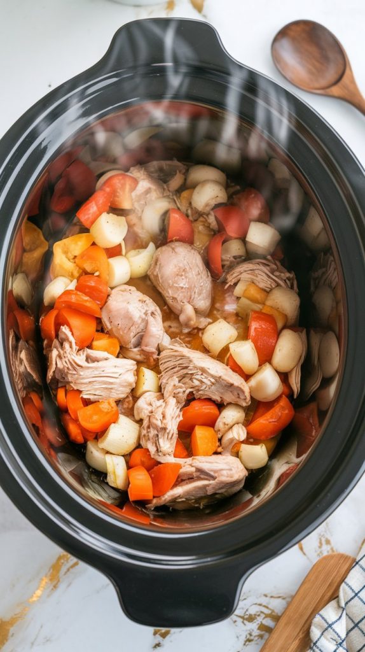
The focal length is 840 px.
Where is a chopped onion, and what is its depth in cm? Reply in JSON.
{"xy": [120, 436], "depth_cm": 65.4}
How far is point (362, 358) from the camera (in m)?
0.592
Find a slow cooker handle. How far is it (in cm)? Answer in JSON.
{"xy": [178, 594], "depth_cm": 56.4}
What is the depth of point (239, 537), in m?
0.575
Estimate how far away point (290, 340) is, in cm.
67.2
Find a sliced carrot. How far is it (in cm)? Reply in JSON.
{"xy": [77, 302], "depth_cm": 66.4}
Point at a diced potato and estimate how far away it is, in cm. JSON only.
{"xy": [68, 255], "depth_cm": 68.9}
